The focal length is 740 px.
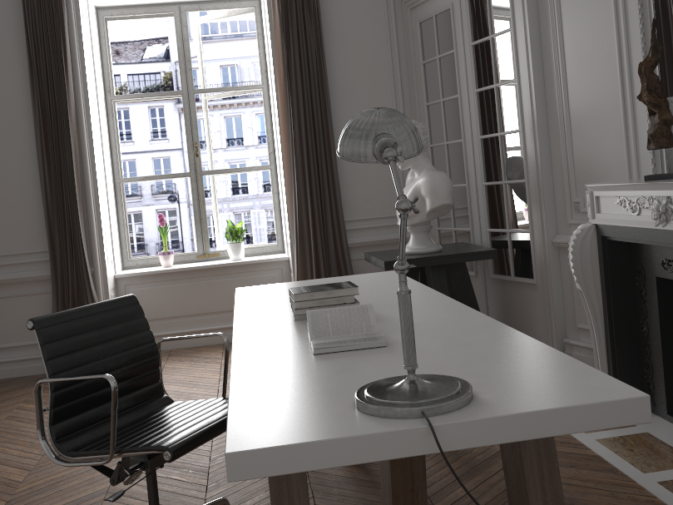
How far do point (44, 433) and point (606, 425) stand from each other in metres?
1.69

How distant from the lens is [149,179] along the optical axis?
651 centimetres

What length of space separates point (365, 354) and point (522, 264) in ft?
9.89

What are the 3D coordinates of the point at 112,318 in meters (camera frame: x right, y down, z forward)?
(-0.80, 0.23, 2.64)

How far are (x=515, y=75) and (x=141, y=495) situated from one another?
3.36 m

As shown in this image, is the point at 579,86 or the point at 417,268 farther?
the point at 417,268

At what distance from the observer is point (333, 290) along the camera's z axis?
2889 millimetres

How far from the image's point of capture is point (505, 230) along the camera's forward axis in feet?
16.7

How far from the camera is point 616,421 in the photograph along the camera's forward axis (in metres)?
1.58

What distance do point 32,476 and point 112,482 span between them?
60.0 inches

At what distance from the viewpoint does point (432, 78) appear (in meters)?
5.70

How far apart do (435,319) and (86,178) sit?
3965mm

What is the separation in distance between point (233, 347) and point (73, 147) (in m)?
3.77

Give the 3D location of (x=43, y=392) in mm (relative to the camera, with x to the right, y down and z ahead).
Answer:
(-2069, 983, 5257)

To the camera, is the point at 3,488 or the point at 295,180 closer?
the point at 3,488

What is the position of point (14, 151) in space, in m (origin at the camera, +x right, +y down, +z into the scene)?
(-2.53, -0.79, 5.72)

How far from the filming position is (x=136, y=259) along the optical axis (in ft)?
21.5

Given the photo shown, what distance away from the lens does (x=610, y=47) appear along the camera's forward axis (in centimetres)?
406

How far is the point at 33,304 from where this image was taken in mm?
5825

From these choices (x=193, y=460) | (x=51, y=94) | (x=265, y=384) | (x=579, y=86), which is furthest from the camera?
(x=51, y=94)

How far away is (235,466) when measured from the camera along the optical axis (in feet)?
4.87

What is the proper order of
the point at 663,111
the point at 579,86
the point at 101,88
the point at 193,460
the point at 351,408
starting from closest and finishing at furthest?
the point at 351,408 < the point at 663,111 < the point at 193,460 < the point at 579,86 < the point at 101,88

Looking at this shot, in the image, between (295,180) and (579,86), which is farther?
(295,180)
